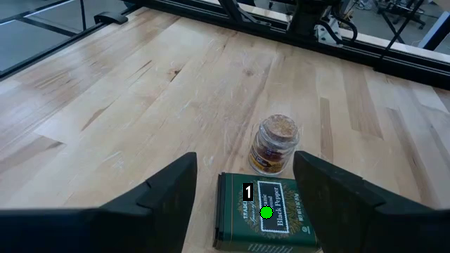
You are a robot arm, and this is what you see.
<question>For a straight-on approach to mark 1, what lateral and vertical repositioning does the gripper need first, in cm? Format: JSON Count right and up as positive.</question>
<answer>{"right_cm": 2.2, "up_cm": -7.0}</answer>
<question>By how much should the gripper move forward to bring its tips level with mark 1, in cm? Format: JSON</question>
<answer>{"value_cm": 4.6}</answer>
